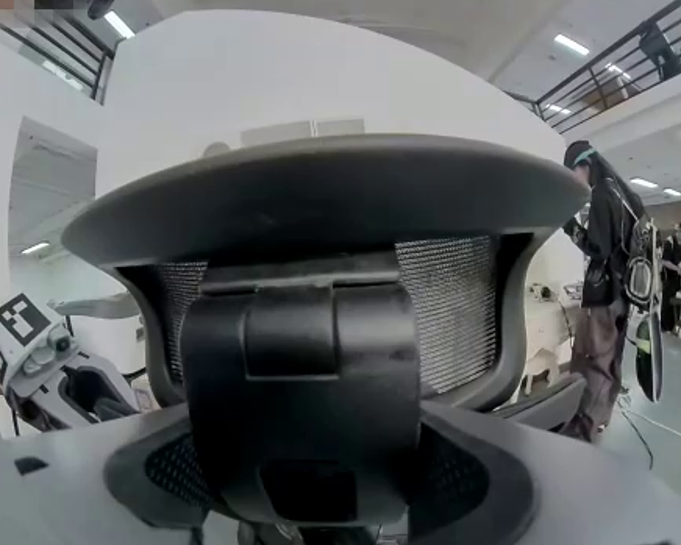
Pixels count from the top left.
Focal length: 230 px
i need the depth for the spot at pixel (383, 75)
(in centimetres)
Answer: 137.2 centimetres.
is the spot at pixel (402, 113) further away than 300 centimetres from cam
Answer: No.
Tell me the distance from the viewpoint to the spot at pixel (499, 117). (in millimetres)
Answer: Close to 1457 millimetres.
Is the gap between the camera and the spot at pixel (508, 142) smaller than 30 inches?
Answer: No.
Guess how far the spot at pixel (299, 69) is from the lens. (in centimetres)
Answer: About 132.0 centimetres from the camera.
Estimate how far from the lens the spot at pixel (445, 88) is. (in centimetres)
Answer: The camera is 142.1 centimetres from the spot at pixel (445, 88).
